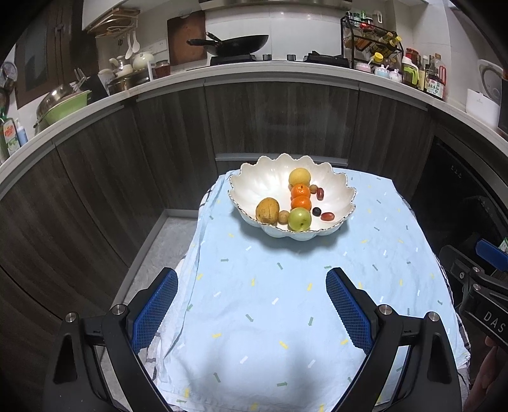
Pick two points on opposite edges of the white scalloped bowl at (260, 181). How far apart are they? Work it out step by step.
Actual span: about 27.1 cm
Opposite edges: (229, 190), (354, 204)
Span in pixels = sqrt((354 - 229)^2 + (204 - 190)^2) = 126 px
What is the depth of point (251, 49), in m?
0.677
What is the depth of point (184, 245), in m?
1.015
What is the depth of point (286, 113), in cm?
66.1
